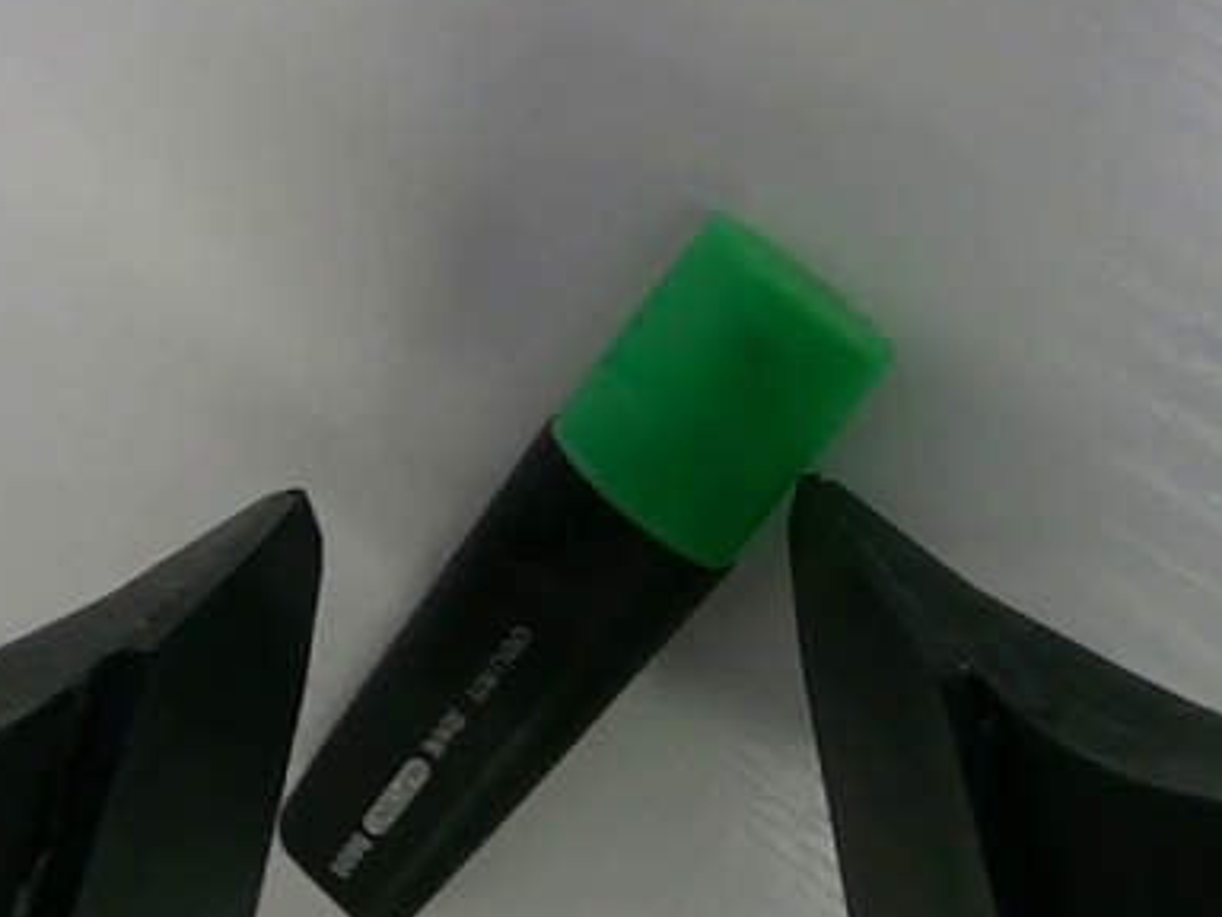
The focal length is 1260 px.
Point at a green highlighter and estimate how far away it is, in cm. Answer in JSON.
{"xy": [743, 361], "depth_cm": 13.4}
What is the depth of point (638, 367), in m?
0.14
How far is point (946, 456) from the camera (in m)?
0.14
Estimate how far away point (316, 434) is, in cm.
16.8
